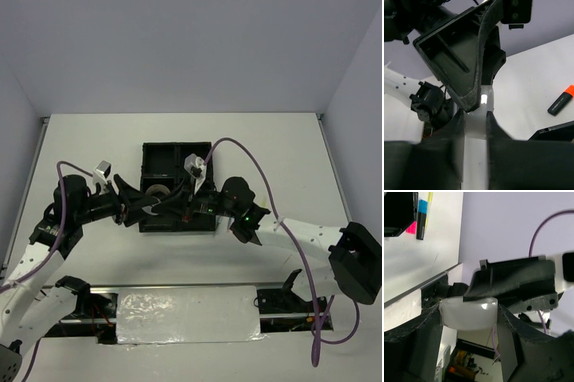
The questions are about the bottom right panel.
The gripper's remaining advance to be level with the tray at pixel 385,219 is 225 millimeters.
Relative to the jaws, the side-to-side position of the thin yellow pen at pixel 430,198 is 136 millimeters left.
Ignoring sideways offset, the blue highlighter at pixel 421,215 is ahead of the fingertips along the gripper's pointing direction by 339 millimeters.
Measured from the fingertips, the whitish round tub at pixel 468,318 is 31 millimeters away.
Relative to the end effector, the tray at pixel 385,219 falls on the left.
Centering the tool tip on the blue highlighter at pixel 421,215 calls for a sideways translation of 149 millimeters left.
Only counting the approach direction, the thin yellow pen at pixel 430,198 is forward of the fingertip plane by 418 millimeters.
